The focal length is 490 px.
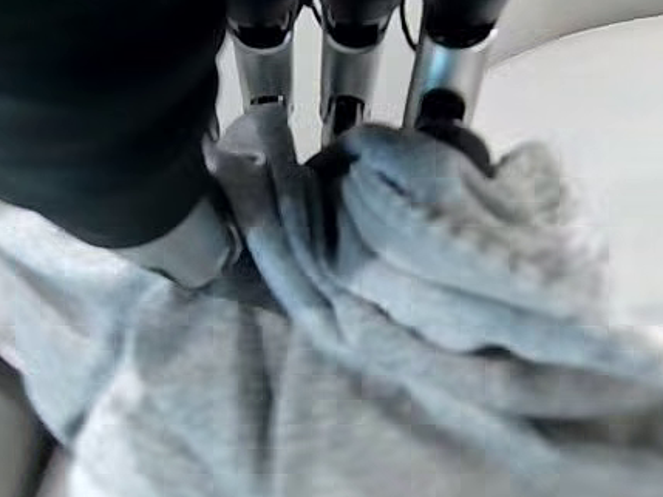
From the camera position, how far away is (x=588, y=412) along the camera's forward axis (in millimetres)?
114

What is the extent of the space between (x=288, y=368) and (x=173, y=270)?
0.116ft

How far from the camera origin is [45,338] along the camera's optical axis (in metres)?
0.133

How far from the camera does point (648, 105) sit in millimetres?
532

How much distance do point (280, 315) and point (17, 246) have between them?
0.271 ft

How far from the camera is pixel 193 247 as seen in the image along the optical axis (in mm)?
99

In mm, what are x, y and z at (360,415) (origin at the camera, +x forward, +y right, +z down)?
(112, 6, 37)

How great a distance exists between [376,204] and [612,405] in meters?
0.067

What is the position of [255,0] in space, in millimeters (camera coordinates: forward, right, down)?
(104, -17, -54)

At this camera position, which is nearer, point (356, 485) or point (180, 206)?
point (180, 206)

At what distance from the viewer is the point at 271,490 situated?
10.9cm

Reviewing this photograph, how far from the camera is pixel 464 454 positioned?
113 millimetres

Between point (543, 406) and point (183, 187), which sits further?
point (543, 406)

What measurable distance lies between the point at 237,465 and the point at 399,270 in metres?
0.057

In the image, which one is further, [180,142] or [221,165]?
[221,165]

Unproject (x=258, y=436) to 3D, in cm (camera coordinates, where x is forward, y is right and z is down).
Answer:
(11.1, -1.7, 4.2)

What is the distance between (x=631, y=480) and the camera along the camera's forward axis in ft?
0.381

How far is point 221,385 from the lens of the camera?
4.44 inches

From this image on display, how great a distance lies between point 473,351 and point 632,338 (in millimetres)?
33

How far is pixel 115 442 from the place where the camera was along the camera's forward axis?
112 millimetres

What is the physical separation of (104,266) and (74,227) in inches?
2.27
